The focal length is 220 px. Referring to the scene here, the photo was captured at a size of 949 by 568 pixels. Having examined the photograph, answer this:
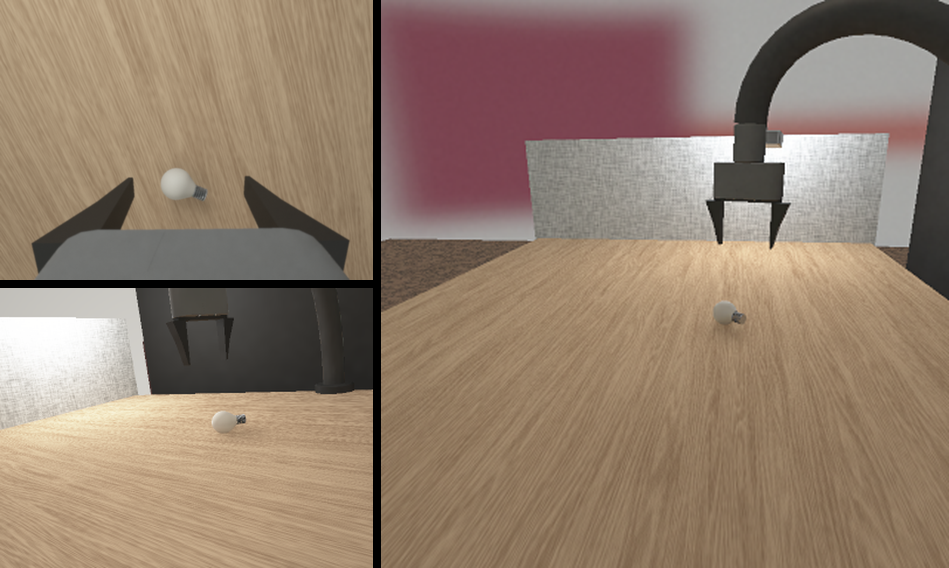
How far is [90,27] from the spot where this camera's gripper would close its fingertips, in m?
0.211

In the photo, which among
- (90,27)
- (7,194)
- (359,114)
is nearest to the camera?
(90,27)

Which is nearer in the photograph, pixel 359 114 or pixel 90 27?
pixel 90 27

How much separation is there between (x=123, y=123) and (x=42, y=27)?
0.453 ft

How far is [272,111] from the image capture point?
0.897 feet

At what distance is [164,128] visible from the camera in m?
0.280

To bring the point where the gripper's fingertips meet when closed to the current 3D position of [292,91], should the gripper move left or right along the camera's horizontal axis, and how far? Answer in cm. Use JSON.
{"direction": "right", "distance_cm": 12.4}

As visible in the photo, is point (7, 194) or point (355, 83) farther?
point (7, 194)

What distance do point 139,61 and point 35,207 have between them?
0.246 m

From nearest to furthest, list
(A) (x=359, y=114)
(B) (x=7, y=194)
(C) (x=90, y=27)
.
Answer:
(C) (x=90, y=27), (A) (x=359, y=114), (B) (x=7, y=194)

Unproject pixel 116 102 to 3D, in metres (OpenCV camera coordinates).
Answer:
(-0.085, -0.046, 0.272)

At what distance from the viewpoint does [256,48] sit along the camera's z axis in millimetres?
255

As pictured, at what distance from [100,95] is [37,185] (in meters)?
0.154

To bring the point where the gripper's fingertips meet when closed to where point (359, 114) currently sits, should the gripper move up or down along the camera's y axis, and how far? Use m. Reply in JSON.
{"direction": "up", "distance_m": 0.065}

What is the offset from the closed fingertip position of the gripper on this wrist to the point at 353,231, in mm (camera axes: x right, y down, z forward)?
(234, 95, 149)

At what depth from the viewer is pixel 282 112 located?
10.77 inches

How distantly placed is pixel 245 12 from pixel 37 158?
1.016ft

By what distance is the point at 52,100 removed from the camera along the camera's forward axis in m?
0.272

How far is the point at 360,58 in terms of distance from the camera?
25.7cm

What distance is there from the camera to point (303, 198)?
0.996ft

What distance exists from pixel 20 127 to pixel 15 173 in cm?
6.4

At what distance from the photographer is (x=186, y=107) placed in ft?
0.896

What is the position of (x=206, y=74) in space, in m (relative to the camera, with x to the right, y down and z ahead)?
(0.024, -0.077, 0.263)

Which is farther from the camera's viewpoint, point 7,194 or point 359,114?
point 7,194

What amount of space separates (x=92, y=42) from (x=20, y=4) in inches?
3.30

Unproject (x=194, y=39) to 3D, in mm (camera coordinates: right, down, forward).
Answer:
(8, -114, 253)

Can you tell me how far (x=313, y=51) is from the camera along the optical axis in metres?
0.255
